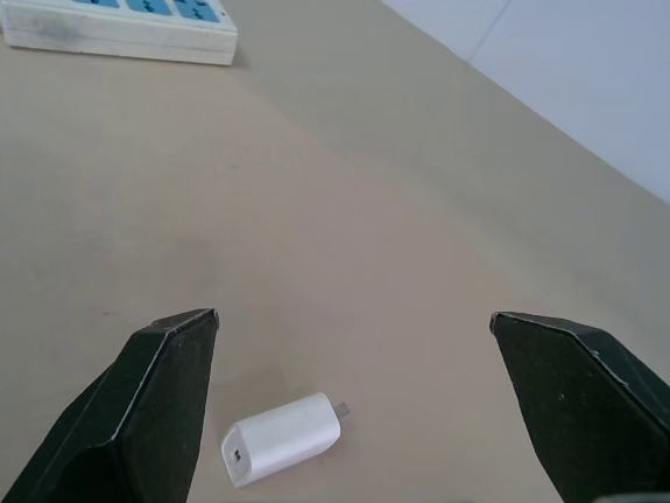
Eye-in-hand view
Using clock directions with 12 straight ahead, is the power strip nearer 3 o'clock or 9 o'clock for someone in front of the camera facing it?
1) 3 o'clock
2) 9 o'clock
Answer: 1)
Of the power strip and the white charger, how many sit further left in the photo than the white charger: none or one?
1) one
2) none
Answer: 1)
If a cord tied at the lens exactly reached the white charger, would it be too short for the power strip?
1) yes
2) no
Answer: 1)
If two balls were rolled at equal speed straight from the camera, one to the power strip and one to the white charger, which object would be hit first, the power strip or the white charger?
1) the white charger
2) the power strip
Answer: 1)
